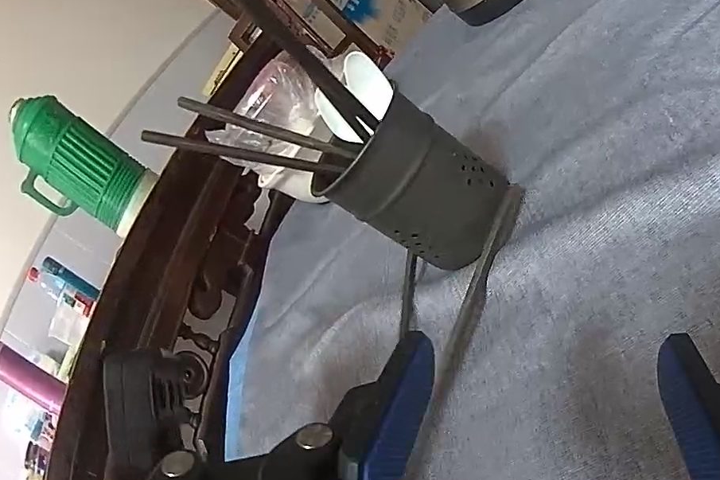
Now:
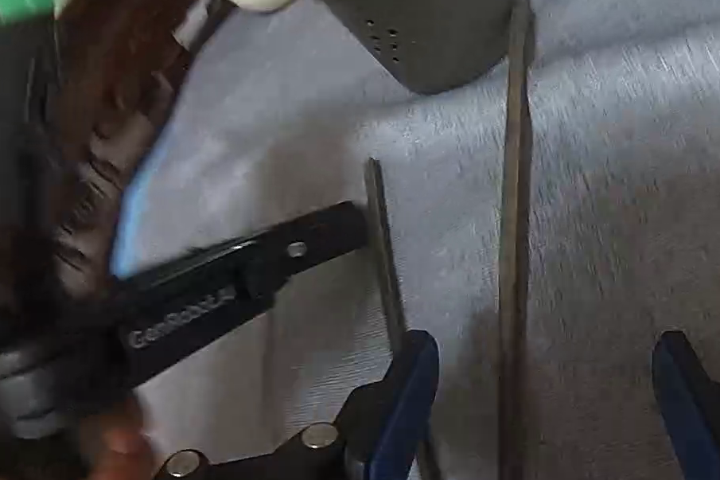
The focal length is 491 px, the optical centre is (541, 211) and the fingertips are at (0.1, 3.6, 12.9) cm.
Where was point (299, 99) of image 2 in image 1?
[367, 276]
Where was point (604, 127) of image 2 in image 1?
[562, 279]
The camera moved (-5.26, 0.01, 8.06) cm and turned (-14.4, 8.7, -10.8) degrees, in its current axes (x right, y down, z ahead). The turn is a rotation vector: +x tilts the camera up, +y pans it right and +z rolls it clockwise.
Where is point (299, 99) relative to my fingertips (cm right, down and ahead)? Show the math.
In image 1: (367, 276)
Lens distortion: too large to triangulate
Depth by eye ≈ 28.9 cm
Right of the camera ≈ -16.0 cm
Down from the camera ≈ -7.4 cm
From the fingertips = (right, down, depth) − fingertips = (-16.0, -7.4, 28.9) − (0.1, 3.6, 12.9) = (-16.1, -11.0, 16.0) cm
Between the fingers? no
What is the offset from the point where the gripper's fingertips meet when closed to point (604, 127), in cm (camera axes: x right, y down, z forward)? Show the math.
In image 1: (562, 279)
Lens distortion: small
Without the rotation = (562, 279) rotated by (14.4, -8.7, 10.8) degrees = (486, 151)
Parallax in x = 486 − 604 = -118 px
Pixels from centre = 486 − 541 = -55 px
Depth = (focal length × move right − pixels from centre × move ahead) ÷ parallax = (491 × (-5.26) − (-55) × 8.06) ÷ (-118) = (-2582.66 − (-443.3)) ÷ (-118) = -2139.36 ÷ (-118) = 18.1 cm
Right of the camera = (x − centre x) × depth ÷ focal length = (604 − 541) × 18.1 ÷ 491 = 2.3 cm
Down from the camera = (y − centre y) × depth ÷ focal length = (127 − 211) × 18.1 ÷ 491 = -3.1 cm
From the fingertips = (right, down, depth) − fingertips = (2.3, -3.1, 18.1) − (0.1, 3.6, 12.9) = (2.2, -6.7, 5.2) cm
Between the fingers? no
